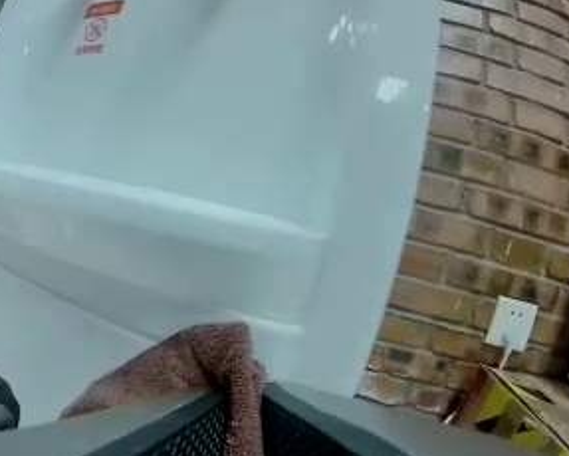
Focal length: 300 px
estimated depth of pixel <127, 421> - 6.2 cm
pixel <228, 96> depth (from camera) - 14.1 cm
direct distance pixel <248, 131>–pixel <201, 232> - 5.6 cm
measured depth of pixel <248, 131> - 13.7 cm
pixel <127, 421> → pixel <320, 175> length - 10.7 cm
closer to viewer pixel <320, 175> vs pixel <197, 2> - pixel <320, 175>
